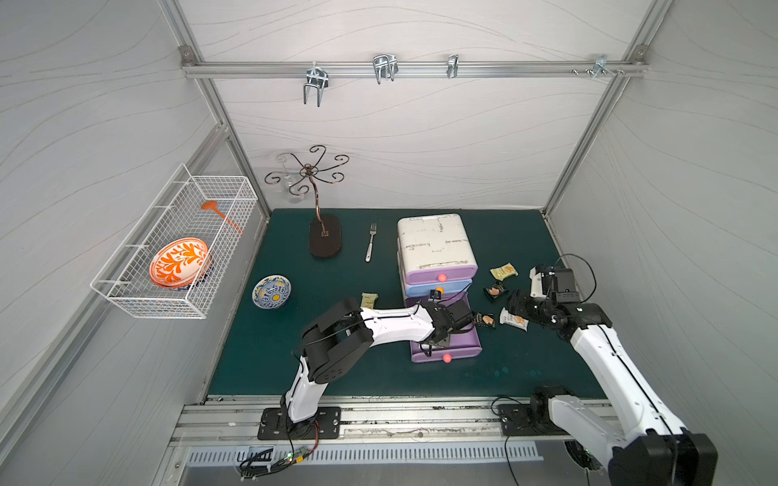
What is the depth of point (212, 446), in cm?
72.2
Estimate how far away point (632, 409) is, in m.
0.428
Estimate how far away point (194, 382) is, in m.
0.812
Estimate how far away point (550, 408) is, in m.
0.648
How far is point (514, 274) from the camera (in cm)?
103.3
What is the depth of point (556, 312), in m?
0.581
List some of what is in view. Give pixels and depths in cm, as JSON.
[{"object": "black cookie packet one", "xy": [491, 294], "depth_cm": 98.0}, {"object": "gold cookie packet two", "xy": [501, 273], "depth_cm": 102.9}, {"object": "black metal mug tree", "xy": [324, 233], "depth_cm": 113.2}, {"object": "white wire basket", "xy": [193, 242], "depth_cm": 64.7}, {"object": "silver fork", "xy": [372, 230], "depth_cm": 117.1}, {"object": "orange spatula", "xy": [209, 205], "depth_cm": 78.9}]
